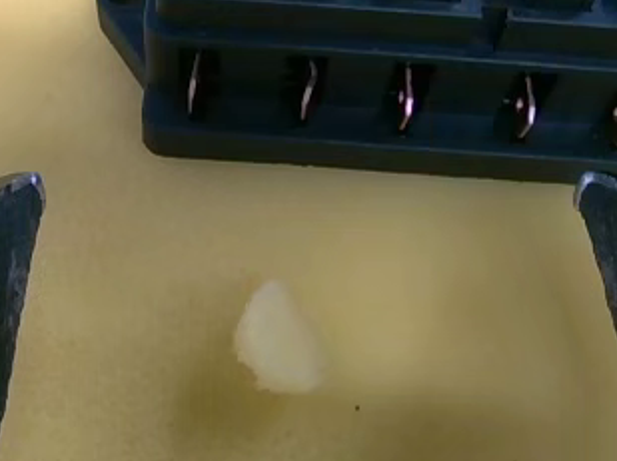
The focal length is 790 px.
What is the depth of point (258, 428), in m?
0.104
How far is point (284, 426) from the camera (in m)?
0.105
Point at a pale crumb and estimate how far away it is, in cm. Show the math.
Pixel: (278, 336)
Endpoints: (248, 300), (305, 393)
Apparent span = sqrt((305 - 248)**2 + (393 - 300)**2) = 109 px
Physical span ~ 1.5 cm
Depth = focal length * physical span / apparent span = 790 * 1.5 / 109 = 10.9 cm
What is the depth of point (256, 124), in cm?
11.4
